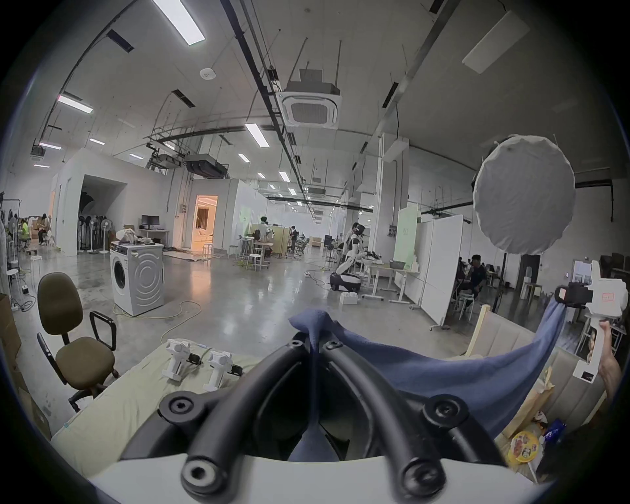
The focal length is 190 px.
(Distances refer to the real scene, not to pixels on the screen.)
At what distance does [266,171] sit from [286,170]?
2.955 feet

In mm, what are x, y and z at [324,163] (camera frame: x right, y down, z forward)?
(415, -3847, 7468)

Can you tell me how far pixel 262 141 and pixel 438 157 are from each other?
6469mm

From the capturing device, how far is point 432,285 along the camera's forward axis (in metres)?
2.925

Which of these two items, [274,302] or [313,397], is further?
[274,302]

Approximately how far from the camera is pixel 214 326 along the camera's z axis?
6.201 feet

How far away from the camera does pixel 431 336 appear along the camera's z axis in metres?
2.141

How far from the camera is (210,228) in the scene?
6.424 meters

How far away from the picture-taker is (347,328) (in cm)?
240.7

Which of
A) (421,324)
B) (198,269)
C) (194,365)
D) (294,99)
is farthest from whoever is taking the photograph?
(198,269)

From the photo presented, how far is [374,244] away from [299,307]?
3793 millimetres

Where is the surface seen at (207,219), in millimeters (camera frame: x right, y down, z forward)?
(-4186, -1321, 6426)

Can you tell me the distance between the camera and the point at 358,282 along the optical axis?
4031 millimetres

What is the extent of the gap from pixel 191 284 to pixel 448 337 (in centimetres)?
453.5

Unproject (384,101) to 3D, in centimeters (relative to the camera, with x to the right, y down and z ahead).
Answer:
(193.6, -424.0, 383.9)

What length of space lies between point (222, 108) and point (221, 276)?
533.1cm

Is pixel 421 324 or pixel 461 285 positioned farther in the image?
pixel 461 285

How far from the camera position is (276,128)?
375.4 cm

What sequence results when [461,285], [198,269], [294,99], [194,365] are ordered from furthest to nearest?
[198,269] → [461,285] → [294,99] → [194,365]

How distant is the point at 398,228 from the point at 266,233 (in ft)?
13.915

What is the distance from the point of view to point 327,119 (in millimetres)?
2767

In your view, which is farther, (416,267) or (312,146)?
(312,146)

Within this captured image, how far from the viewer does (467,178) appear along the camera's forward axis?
5.630 meters
